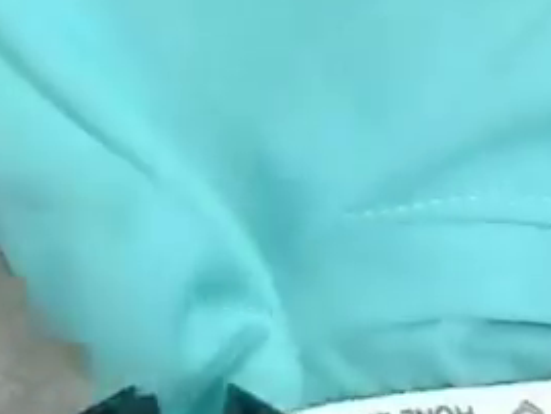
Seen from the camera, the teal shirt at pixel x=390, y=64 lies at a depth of 0.145 meters.
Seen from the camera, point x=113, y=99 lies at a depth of 0.137 meters.
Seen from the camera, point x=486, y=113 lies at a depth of 0.149 meters.
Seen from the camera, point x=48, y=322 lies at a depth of 0.162 meters.
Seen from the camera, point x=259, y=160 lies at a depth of 0.149 meters.
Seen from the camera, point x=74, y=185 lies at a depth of 0.139 meters.
